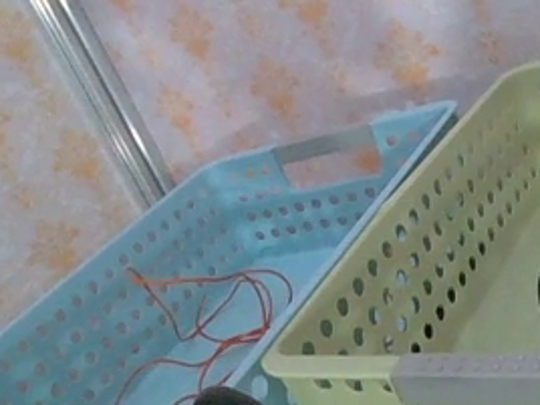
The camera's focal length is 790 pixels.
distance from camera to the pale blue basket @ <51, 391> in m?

From where the picture was taken, the pale blue basket @ <51, 391> is about 0.452 metres away.

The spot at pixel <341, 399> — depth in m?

The camera is separated from the spot at pixel <341, 399> by 0.278 metres.

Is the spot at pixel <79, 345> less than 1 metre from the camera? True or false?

true

